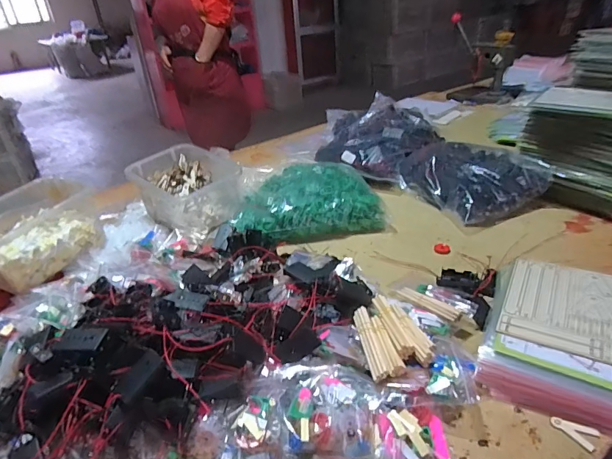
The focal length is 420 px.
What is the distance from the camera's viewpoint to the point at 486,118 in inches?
57.03

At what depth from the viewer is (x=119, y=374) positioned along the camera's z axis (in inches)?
18.54

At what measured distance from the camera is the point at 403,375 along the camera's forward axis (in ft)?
1.666

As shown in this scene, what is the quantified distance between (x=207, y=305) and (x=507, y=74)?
1.814 m

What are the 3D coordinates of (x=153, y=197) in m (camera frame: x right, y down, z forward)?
(-0.332, -0.069, 0.909)

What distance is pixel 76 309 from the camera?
0.638m

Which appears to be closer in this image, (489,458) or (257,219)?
(489,458)

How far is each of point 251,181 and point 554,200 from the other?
25.73 inches

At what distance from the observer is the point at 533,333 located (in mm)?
531

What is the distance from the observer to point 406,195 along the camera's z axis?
100.2 centimetres

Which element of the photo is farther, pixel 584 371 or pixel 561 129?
pixel 561 129

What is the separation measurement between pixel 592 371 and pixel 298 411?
33.2 cm

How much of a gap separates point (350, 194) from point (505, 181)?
313 millimetres

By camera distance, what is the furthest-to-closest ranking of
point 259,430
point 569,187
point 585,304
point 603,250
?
point 569,187 → point 603,250 → point 585,304 → point 259,430

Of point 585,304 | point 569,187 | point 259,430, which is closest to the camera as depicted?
point 259,430

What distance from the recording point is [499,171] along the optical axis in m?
0.883

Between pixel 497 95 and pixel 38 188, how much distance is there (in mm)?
1539

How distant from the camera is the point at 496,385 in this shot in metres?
0.519

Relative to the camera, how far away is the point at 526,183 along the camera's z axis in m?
0.870

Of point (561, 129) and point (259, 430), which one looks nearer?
point (259, 430)

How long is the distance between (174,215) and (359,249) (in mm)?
406

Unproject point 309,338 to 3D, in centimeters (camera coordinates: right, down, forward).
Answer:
(0.4, 13.9, 53.3)

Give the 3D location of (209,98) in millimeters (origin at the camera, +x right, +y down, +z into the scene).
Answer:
(-445, -602, 1935)
